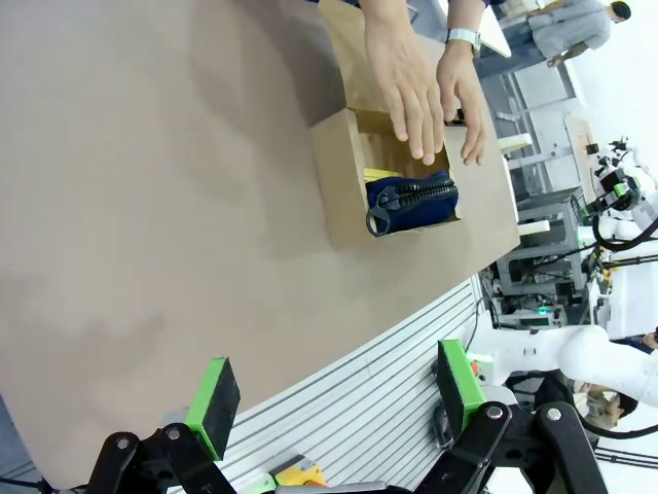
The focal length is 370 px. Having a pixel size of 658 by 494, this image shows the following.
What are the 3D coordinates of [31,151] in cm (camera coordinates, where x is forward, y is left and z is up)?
(29.2, 31.4, 10.6)

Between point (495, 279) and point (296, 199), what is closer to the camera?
point (296, 199)

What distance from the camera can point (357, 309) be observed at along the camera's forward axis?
56.4cm

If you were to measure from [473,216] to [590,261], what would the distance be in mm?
1946

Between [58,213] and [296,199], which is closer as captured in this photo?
[58,213]

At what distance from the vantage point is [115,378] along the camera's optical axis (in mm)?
334

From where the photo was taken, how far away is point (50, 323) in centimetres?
29.6

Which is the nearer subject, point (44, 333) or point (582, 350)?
point (44, 333)

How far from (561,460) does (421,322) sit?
824mm

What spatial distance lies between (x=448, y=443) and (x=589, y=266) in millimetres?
1994

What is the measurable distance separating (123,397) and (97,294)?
11.3 centimetres

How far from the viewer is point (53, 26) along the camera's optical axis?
29.8 centimetres

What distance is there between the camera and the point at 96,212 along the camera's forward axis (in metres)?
0.339

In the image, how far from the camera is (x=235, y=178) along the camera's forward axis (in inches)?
17.87

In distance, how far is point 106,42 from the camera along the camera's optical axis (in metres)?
0.347

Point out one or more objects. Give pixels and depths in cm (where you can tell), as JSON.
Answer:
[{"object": "utility knife", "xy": [379, 173]}, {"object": "navy zippered pouch", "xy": [413, 201], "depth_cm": 50.2}]

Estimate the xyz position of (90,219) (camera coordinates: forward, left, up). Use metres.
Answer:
(0.336, 0.251, 0.035)

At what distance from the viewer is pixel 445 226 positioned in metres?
0.746
